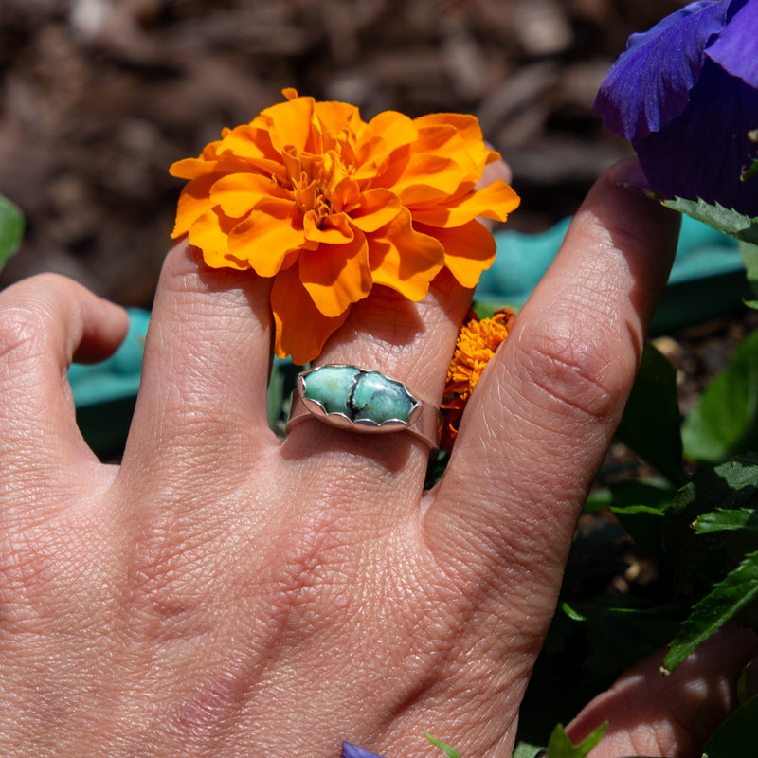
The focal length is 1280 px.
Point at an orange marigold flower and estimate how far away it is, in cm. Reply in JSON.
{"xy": [341, 208], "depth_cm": 17.4}
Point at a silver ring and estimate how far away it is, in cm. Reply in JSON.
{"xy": [363, 403], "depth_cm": 17.4}
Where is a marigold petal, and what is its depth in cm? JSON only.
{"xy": [471, 207], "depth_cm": 17.7}
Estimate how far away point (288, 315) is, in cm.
17.8
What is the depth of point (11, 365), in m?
0.19
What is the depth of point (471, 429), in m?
0.18
